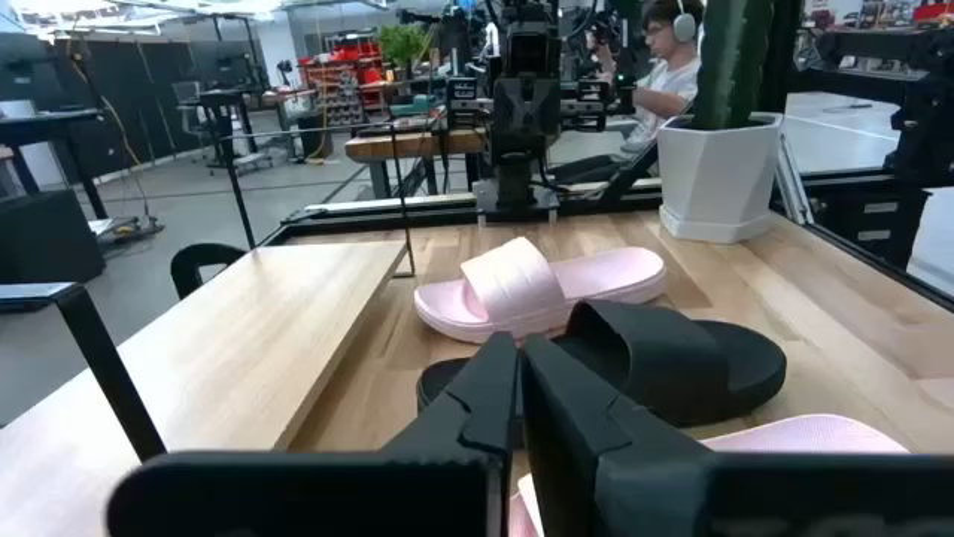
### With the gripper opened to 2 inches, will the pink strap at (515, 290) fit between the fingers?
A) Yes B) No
B

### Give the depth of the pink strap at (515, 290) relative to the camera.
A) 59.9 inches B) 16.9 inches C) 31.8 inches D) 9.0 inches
B

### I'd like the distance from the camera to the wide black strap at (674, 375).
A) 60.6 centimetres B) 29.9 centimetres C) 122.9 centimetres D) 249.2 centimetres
B

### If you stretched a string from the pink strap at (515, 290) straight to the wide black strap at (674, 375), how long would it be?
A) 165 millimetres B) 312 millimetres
A

